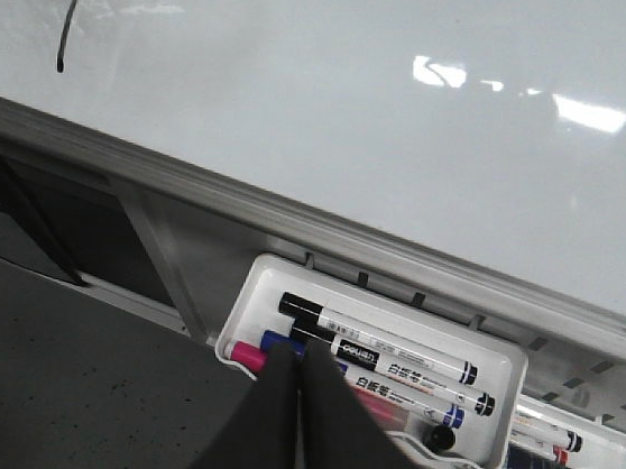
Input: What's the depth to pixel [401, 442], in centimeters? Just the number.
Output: 36.7
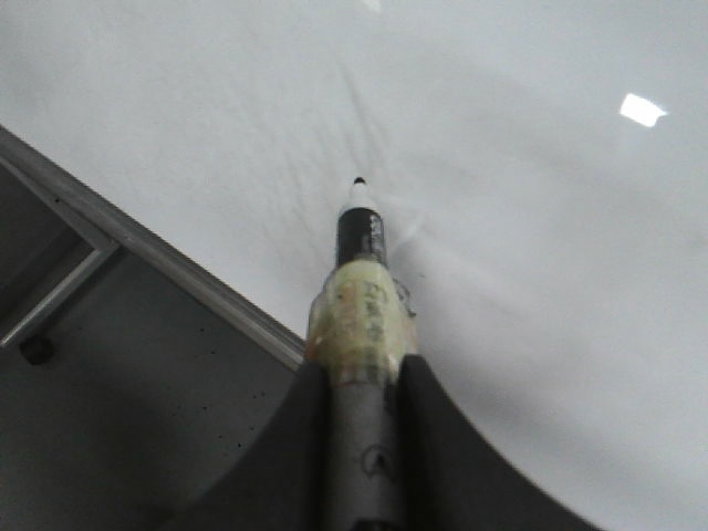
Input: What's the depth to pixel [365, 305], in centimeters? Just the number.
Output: 12.7
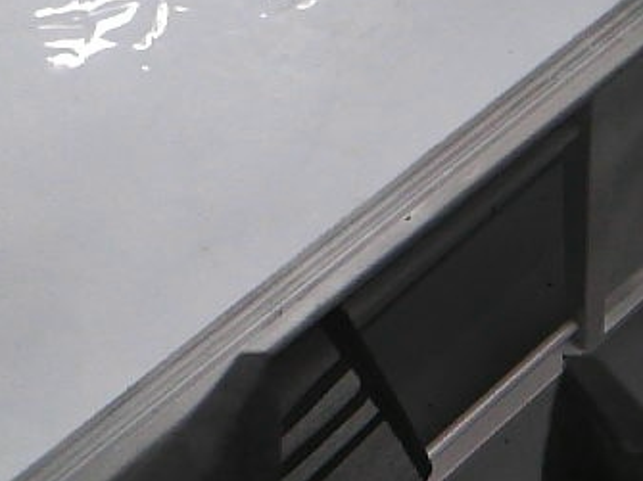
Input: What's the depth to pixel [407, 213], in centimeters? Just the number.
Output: 29.8
